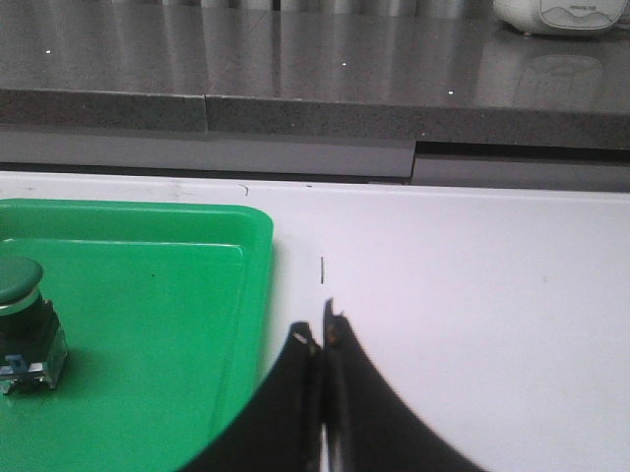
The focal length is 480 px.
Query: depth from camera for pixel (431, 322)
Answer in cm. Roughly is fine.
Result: 36cm
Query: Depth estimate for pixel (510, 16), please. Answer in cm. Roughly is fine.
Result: 87cm
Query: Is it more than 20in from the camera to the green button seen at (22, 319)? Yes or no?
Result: No
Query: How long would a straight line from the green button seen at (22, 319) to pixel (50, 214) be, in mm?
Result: 181mm
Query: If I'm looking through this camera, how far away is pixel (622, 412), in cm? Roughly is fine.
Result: 29cm
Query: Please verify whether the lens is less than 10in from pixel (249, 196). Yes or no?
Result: No
